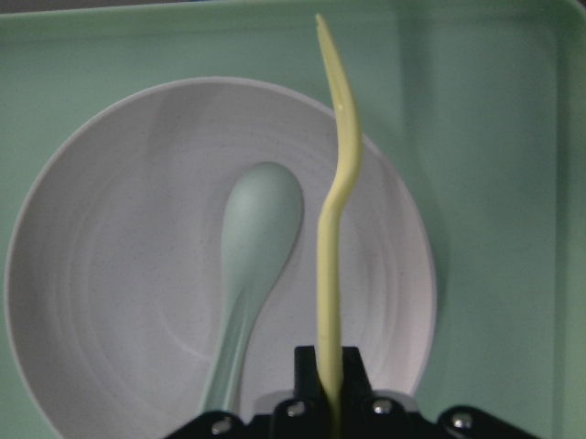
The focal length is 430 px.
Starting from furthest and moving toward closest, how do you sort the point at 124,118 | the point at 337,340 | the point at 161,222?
the point at 161,222
the point at 124,118
the point at 337,340

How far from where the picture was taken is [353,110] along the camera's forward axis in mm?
174

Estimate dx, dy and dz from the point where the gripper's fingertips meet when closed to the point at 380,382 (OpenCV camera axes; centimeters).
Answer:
(3.0, 2.1, 4.7)

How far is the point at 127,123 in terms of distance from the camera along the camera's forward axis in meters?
0.187

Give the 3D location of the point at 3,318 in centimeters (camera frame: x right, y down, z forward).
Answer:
(-14.7, 4.9, 21.3)

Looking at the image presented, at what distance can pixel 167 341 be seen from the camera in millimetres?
210

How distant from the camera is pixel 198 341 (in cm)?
20.8

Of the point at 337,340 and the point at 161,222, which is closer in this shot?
the point at 337,340

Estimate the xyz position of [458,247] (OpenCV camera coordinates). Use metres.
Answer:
(0.080, 0.013, 0.207)

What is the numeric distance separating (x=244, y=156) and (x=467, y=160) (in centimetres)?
10.7

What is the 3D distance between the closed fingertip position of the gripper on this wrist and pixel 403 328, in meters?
0.061

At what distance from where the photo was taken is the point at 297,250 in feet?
0.666

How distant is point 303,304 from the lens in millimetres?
205

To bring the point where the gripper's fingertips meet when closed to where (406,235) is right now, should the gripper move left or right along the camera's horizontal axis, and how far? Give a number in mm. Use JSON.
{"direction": "right", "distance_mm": 42}

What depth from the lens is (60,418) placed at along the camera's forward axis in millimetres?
202

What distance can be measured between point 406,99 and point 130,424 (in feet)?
0.686

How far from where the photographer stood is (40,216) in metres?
0.197

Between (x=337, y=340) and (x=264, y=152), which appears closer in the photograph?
(x=337, y=340)

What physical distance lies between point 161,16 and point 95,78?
0.148 ft

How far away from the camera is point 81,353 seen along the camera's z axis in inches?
8.21

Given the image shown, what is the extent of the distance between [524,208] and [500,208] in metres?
0.011

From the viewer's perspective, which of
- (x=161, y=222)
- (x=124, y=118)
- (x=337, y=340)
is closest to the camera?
(x=337, y=340)

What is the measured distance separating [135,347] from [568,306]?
0.211 metres

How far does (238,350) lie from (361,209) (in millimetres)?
90

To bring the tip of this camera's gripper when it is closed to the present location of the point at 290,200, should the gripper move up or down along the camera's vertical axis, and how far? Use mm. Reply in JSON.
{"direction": "up", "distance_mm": 67}

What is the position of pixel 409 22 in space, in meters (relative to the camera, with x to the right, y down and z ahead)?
(0.055, -0.095, 0.203)
